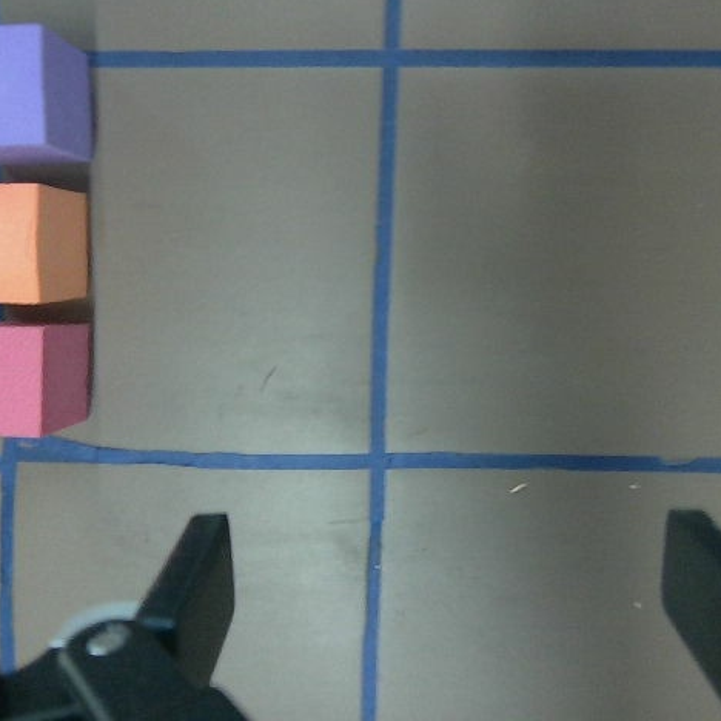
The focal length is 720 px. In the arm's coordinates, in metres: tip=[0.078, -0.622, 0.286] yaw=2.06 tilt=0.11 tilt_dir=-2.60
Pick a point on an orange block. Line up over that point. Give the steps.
Orange block: pixel (10, 242)
Where the gripper would land: (427, 369)
Offset right in the picture ≈ -0.220 m
Offset up in the picture ≈ 0.075 m
Picture right, in the arm's axes = (cos(yaw), sin(yaw)) = (cos(2.06), sin(2.06)) = (-0.470, 0.883)
Picture up, in the arm's axes = (-sin(yaw), cos(yaw)) = (-0.883, -0.470)
Move = offset right × picture right + offset up × picture up = -0.220 × (-0.470, 0.883) + 0.075 × (-0.883, -0.470) = (0.037, -0.230) m
New position = tip + move = (0.078, -0.622) + (0.037, -0.230) = (0.115, -0.852) m
Distance to move = √(0.037² + (-0.230)²) = 0.233 m
Lined up to begin with (within 0.02 m)? 0.233 ≥ 0.02, so no
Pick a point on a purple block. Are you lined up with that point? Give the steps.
Purple block: pixel (10, 85)
Where the gripper would land: (427, 369)
Offset right in the picture ≈ -0.212 m
Offset up in the picture ≈ 0.155 m
Picture right, in the arm's axes = (cos(yaw), sin(yaw)) = (cos(2.06), sin(2.06)) = (-0.470, 0.883)
Picture up, in the arm's axes = (-sin(yaw), cos(yaw)) = (-0.883, -0.470)
Move = offset right × picture right + offset up × picture up = -0.212 × (-0.470, 0.883) + 0.155 × (-0.883, -0.470) = (-0.037, -0.260) m
New position = tip + move = (0.078, -0.622) + (-0.037, -0.260) = (0.041, -0.882) m
Distance to move = √((-0.037)² + (-0.260)²) = 0.263 m
Lined up (within 0.02 m)? 0.263 ≥ 0.02, so no
